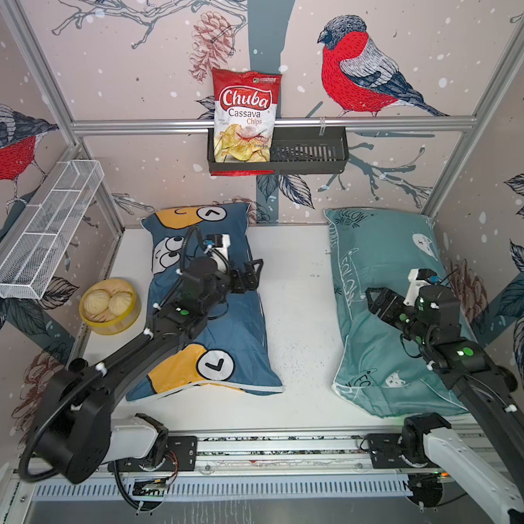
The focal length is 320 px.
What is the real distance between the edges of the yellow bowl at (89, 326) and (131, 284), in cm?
16.8
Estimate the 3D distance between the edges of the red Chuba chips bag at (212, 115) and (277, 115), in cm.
17.8
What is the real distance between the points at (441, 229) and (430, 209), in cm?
8.9
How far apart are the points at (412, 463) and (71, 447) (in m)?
0.700
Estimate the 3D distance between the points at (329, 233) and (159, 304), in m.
0.742
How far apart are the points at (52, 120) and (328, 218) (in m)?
0.927
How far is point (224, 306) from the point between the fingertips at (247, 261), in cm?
14.3
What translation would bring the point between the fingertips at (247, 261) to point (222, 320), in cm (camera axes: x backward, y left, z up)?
8.6, 5.4, -13.3
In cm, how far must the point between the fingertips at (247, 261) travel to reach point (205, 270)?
21.2
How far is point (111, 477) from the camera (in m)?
0.713
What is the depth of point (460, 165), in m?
1.037
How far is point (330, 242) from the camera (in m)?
1.167
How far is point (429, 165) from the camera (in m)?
1.080
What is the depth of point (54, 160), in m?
0.910
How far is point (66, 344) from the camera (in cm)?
94.1
